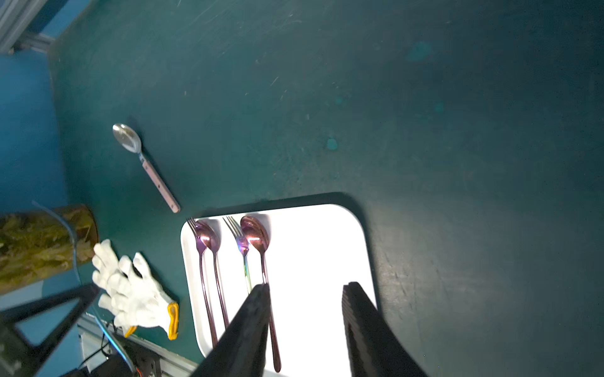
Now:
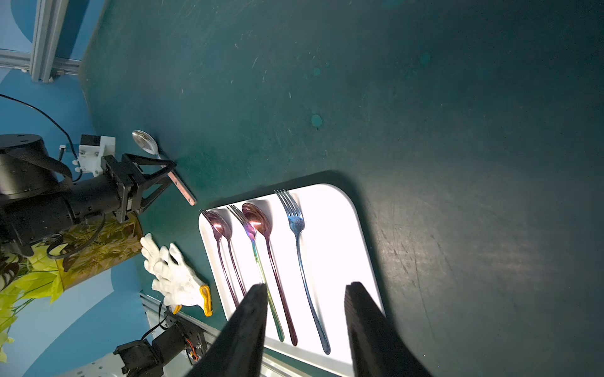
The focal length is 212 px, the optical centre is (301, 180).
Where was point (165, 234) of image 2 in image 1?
[129, 242]
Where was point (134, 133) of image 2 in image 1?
[116, 126]
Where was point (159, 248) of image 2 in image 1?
[119, 257]
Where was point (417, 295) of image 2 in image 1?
[414, 318]
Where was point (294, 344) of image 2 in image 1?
[277, 370]
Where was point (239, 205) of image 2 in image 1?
[237, 218]
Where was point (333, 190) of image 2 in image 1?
[344, 211]
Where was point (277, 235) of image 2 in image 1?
[273, 252]
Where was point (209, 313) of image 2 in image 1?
[173, 336]
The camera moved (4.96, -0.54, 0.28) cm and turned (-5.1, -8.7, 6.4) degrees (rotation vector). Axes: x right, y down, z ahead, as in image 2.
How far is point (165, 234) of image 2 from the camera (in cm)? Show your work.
Match in image 1: (129, 242)
Lens distortion: small
With the camera's turn undone = (129, 242) rotated by (5.1, 8.7, -6.4) degrees = (186, 232)
Parallax in x = 186 - 165 = 21 px
Pixels from centre = 186 - 301 = -115 px
Depth = (focal length × move right - pixels from centre × move ahead) / parallax = (212 × 4.96 - (-115) × 0.28) / 21 = (1051.52 - (-32.2)) / 21 = 1083.72 / 21 = 51.6 cm
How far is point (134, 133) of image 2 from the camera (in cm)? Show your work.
Match in image 1: (116, 126)
Lens distortion: small
With the camera's turn undone = (116, 126) rotated by (5.1, 8.7, -6.4) degrees = (158, 130)
Parallax in x = 158 - 134 = 24 px
Pixels from centre = 158 - 301 = -143 px
Depth = (focal length × move right - pixels from centre × move ahead) / parallax = (212 × 4.96 - (-143) × 0.28) / 24 = (1051.52 - (-40.04)) / 24 = 1091.56 / 24 = 45.5 cm
